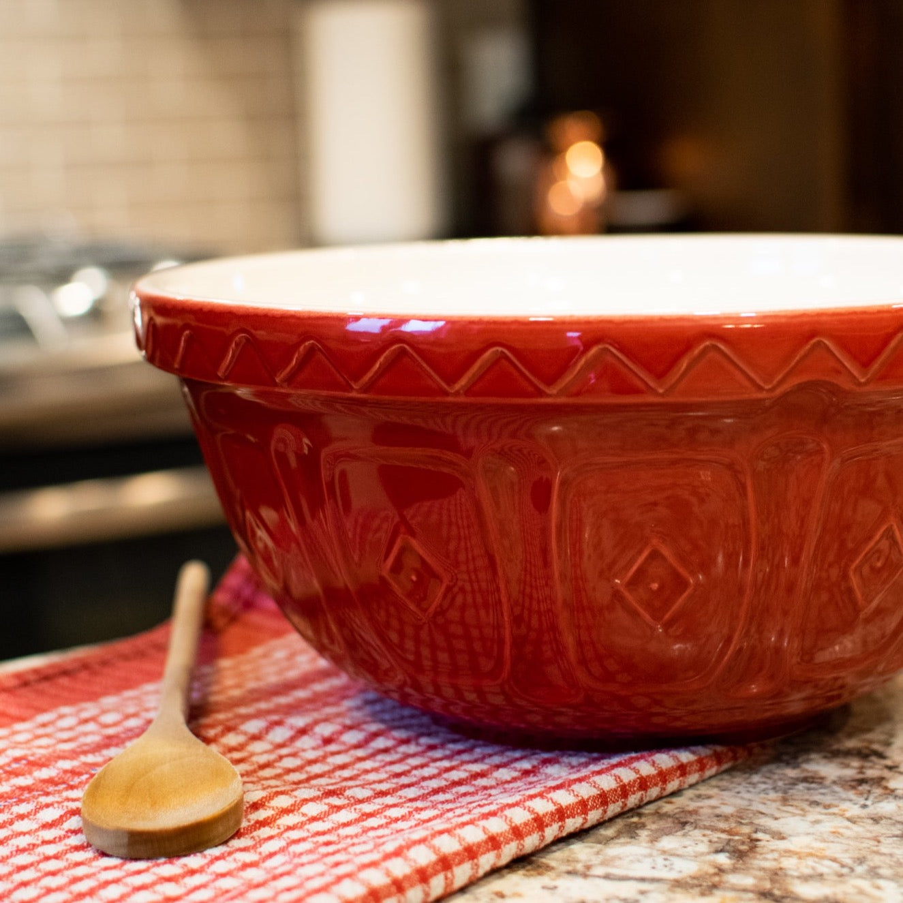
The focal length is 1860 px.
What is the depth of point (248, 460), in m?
0.532
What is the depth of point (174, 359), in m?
0.517
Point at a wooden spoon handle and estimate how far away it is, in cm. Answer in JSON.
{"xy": [184, 638], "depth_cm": 62.8}
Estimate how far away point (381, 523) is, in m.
0.508
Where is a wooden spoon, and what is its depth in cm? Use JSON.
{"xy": [168, 762], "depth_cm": 51.7}
